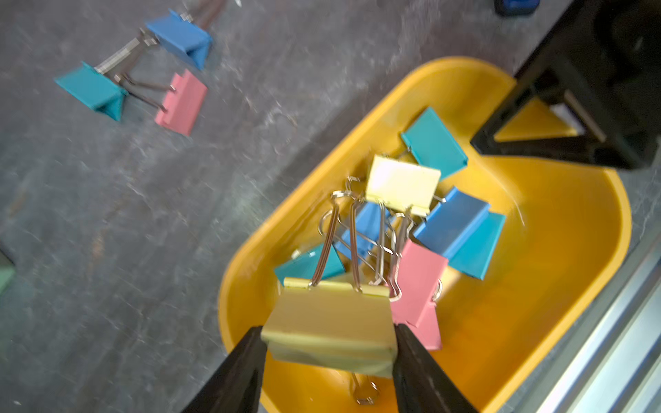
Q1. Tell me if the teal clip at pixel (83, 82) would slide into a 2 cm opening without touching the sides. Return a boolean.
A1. False

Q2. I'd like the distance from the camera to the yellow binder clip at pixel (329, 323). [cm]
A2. The camera is 9.1 cm from the yellow binder clip at pixel (329, 323).

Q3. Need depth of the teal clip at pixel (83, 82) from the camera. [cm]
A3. Estimated at 22.4 cm.

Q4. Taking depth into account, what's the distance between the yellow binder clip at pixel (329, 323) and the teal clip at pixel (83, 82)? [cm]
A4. Roughly 31.3 cm in a straight line.

